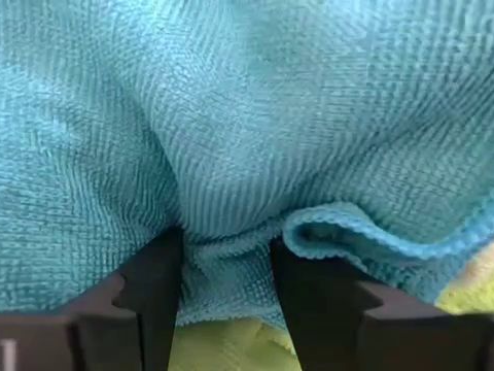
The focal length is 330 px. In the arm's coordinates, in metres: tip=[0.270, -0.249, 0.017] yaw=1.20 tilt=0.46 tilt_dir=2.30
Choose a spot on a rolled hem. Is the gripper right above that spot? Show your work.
Rolled hem: pixel (337, 223)
Spot straight below the gripper: (233, 239)
Gap right in the picture ≈ 0.012 m
Gap up in the picture ≈ 0.008 m
Picture right, in the arm's axes = (cos(yaw), sin(yaw)) = (cos(1.20), sin(1.20)) = (0.362, 0.932)
Picture up, in the arm's axes = (-sin(yaw), cos(yaw)) = (-0.932, 0.362)
Move = gap right × picture right + gap up × picture up = 0.012 × (0.362, 0.932) + 0.008 × (-0.932, 0.362) = (-0.003, 0.014) m
New position = tip + move = (0.270, -0.249) + (-0.003, 0.014) = (0.267, -0.235) m
Length of the move = √((-0.003)² + 0.014²) = 0.014 m
Lined up (within 0.02 m)? 0.014 < 0.02, so yes
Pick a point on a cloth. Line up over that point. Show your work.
Cloth: pixel (226, 232)
Spot straight below the gripper: (233, 239)
Gap right in the picture ≈ -0.007 m
Gap up in the picture ≈ 0.005 m
Picture right, in the arm's axes = (cos(yaw), sin(yaw)) = (cos(1.20), sin(1.20)) = (0.362, 0.932)
Picture up, in the arm's axes = (-sin(yaw), cos(yaw)) = (-0.932, 0.362)
Move = gap right × picture right + gap up × picture up = -0.007 × (0.362, 0.932) + 0.005 × (-0.932, 0.362) = (-0.007, -0.005) m
New position = tip + move = (0.270, -0.249) + (-0.007, -0.005) = (0.263, -0.254) m
Length of the move = √((-0.007)² + (-0.005)²) = 0.009 m
Lined up before the move (within 0.02 m)? 0.009 < 0.02, so yes
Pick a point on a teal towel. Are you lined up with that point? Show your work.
Teal towel: pixel (212, 123)
Spot straight below the gripper: (233, 239)
Gap right in the picture ≈ -0.014 m
Gap up in the picture ≈ 0.031 m
Picture right, in the arm's axes = (cos(yaw), sin(yaw)) = (cos(1.20), sin(1.20)) = (0.362, 0.932)
Picture up, in the arm's axes = (-sin(yaw), cos(yaw)) = (-0.932, 0.362)
Move = gap right × picture right + gap up × picture up = -0.014 × (0.362, 0.932) + 0.031 × (-0.932, 0.362) = (-0.034, -0.002) m
New position = tip + move = (0.270, -0.249) + (-0.034, -0.002) = (0.236, -0.251) m
Length of the move = √((-0.034)² + (-0.002)²) = 0.034 m
Lined up (within 0.02 m)? 0.034 ≥ 0.02, so no
